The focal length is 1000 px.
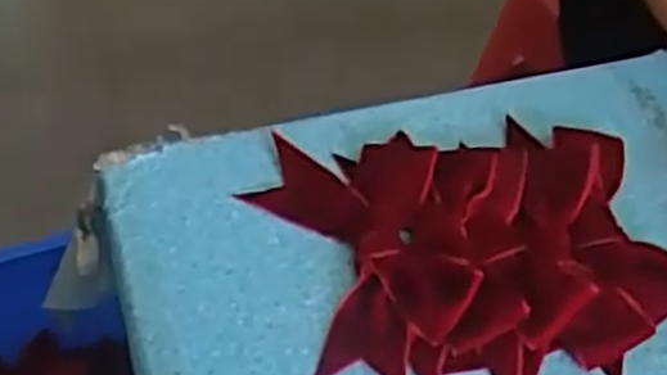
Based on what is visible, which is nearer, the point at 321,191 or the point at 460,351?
the point at 460,351

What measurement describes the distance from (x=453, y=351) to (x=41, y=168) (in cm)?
120.8

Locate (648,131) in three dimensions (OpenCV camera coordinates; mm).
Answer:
(173, -30, 548)

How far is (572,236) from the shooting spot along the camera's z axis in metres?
0.484

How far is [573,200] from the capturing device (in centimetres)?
48.5

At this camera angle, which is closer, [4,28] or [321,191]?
[321,191]

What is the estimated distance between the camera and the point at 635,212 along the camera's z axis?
505mm

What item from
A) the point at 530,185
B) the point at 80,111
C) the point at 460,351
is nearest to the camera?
the point at 460,351

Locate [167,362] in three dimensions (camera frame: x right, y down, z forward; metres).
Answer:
(-0.074, 0.079, 0.444)

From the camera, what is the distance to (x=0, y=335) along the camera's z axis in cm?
115.1

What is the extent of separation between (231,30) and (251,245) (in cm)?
133.5

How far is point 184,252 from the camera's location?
484mm

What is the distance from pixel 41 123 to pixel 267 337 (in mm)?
1236

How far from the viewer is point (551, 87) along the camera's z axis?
55.6cm

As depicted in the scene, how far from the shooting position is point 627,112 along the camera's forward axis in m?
0.554

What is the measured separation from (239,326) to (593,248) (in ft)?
0.574

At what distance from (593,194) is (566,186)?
16 mm

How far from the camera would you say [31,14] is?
1824 millimetres

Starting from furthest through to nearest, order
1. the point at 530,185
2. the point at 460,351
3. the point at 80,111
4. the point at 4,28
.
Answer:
the point at 4,28
the point at 80,111
the point at 530,185
the point at 460,351

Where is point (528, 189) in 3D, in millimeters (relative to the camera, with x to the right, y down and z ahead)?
(98, 1, 501)

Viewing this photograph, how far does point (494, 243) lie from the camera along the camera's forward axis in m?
0.479

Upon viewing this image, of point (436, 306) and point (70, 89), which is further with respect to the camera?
point (70, 89)

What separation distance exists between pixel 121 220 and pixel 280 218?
0.079 metres
